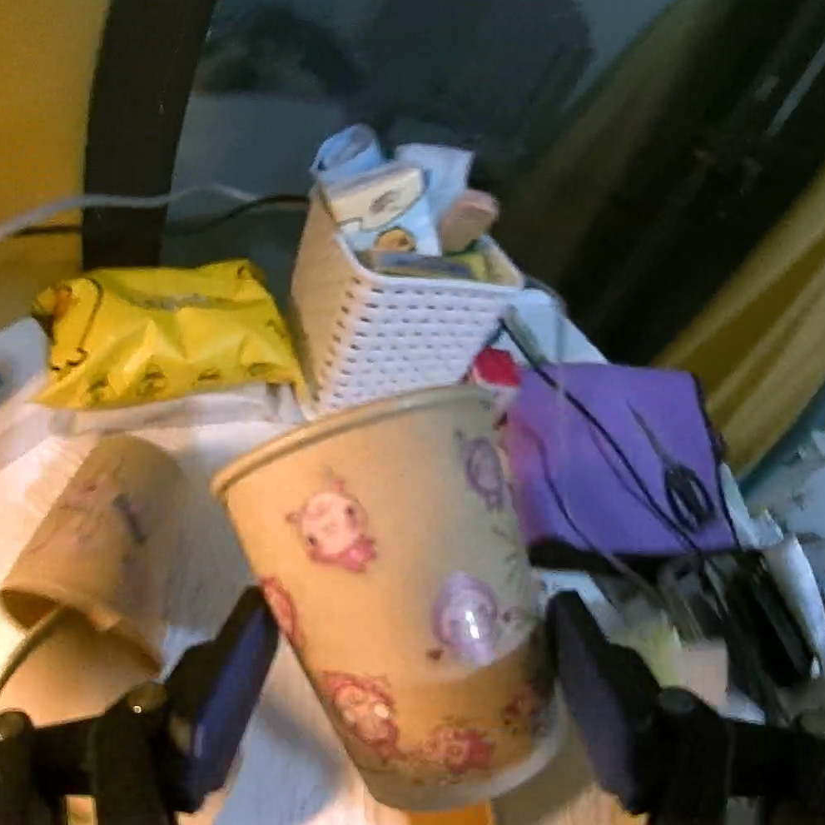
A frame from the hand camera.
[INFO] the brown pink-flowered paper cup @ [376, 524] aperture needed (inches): 2.0
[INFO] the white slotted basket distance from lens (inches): 9.4
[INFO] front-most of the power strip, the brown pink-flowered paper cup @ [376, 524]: brown pink-flowered paper cup
